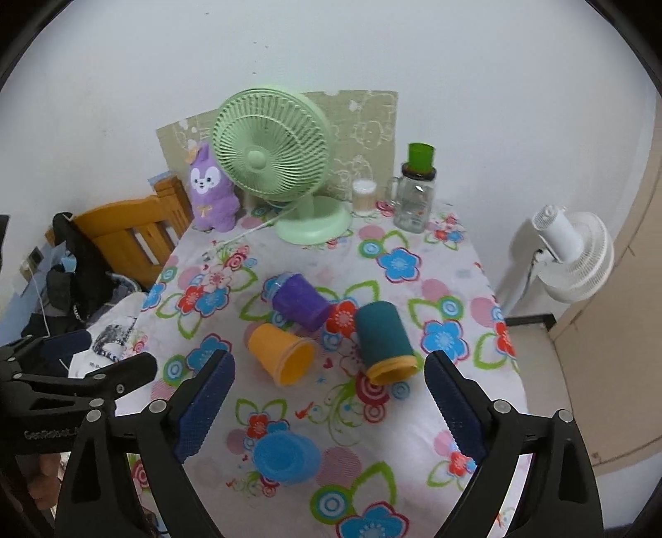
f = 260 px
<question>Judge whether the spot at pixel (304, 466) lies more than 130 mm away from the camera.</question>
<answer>Yes</answer>
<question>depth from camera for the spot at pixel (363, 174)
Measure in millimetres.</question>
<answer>Approximately 580 mm.</answer>
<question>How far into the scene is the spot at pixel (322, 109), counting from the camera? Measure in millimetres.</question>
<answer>Around 461 mm.</answer>
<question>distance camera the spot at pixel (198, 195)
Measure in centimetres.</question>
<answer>Estimated at 52.2 cm.</answer>
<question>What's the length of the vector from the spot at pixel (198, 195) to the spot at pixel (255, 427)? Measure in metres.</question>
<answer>My estimate is 0.508 m.</answer>
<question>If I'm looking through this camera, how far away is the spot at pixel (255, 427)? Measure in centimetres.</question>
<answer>29.4 cm from the camera.</answer>
